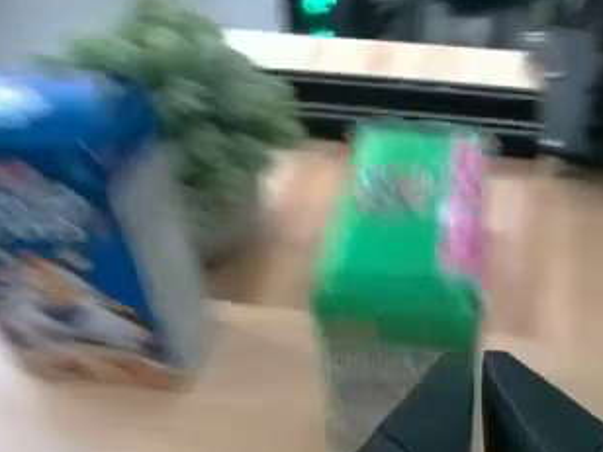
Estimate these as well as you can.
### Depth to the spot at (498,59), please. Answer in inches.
23.2 inches

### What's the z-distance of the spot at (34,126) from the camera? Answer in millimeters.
210 millimeters

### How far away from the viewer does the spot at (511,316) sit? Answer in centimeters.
34.6 centimeters

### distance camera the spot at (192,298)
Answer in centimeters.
27.6 centimeters

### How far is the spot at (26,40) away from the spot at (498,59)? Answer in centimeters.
260.4 centimeters

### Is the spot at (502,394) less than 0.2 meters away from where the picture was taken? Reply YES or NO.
YES

